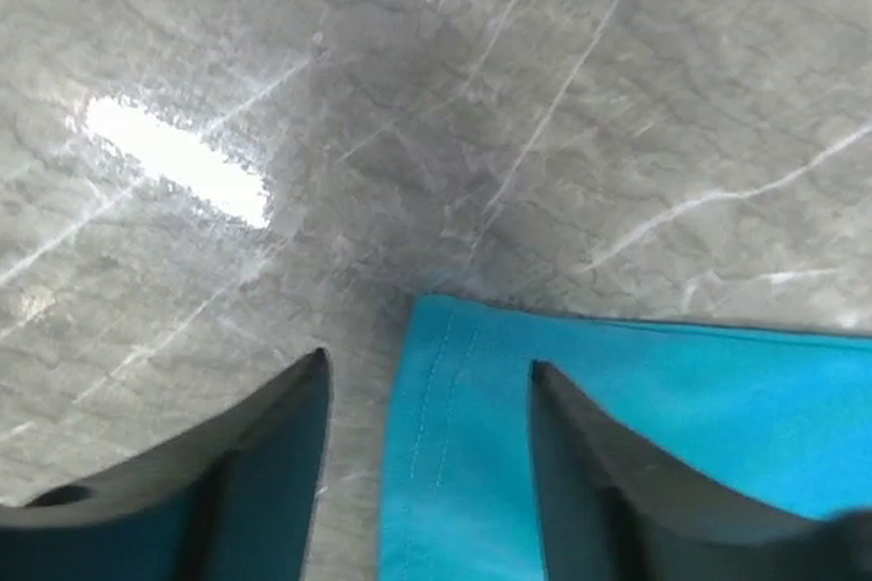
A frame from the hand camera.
**Tell me how far into the scene the teal cloth near 823,427 sits, measured from the camera. A rough figure will do.**
0.23 metres

**What's the sideways correction so the jaws line up with the teal cloth near 823,427? A rough figure will do.**
0.13 metres right

